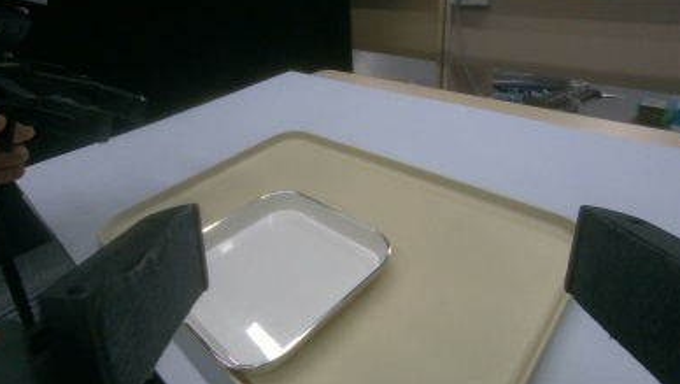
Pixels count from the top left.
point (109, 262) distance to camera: 6.5 cm
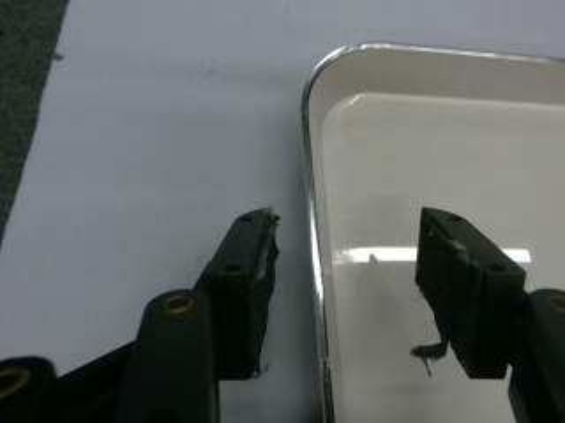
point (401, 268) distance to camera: 12.2 cm
